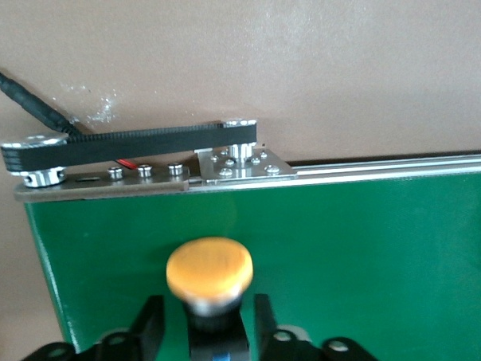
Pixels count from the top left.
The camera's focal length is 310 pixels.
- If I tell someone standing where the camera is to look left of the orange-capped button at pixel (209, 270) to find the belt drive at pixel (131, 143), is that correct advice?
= yes
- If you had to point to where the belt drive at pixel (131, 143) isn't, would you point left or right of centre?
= right
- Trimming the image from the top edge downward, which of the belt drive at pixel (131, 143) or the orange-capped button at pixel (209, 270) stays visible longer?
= the orange-capped button
